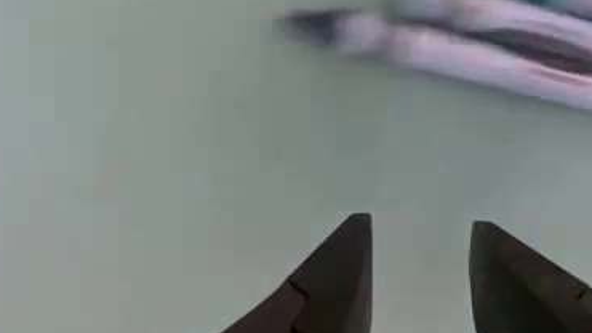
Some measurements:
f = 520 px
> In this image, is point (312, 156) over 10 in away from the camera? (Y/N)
N
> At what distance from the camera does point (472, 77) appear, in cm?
11.1 cm
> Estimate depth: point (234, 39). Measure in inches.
4.4 in
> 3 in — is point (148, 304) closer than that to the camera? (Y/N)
N
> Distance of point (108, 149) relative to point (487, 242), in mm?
83 mm
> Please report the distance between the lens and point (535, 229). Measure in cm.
11.8 cm
